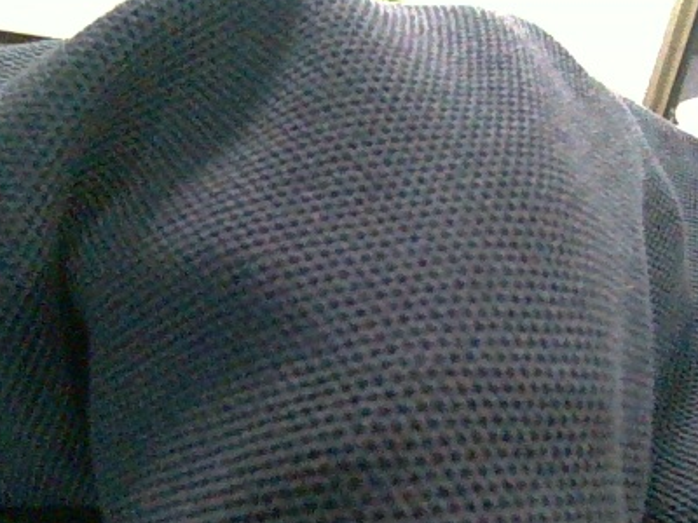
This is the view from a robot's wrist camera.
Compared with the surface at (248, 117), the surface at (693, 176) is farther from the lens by 3.2 cm.
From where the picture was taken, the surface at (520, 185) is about 6.0 cm away.
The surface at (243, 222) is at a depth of 5.9 cm.
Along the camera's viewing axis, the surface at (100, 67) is 6.3 cm out.
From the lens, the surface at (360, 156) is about 6.1 cm away.
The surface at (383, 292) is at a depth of 5.7 cm.
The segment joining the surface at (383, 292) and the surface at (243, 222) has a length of 1.3 cm.
